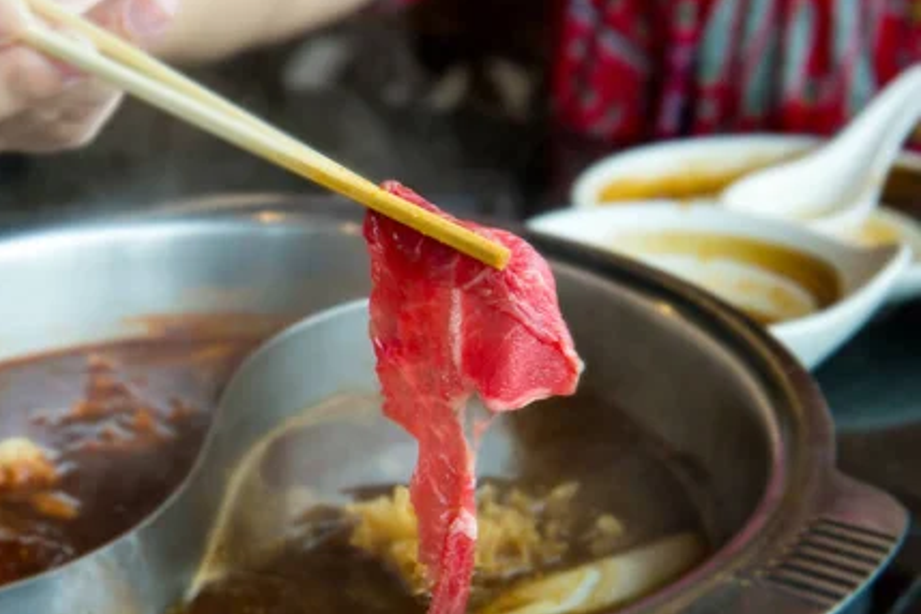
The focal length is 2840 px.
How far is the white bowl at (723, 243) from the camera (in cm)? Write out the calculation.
Edges: (530, 221), (890, 298)
Physical span ≈ 10.8 cm
Apparent span = √((890 - 530)² + (298 - 221)²) = 368 px
Depth = focal length × physical span / apparent span = 2840 × 10.8 / 368 = 83.3 cm
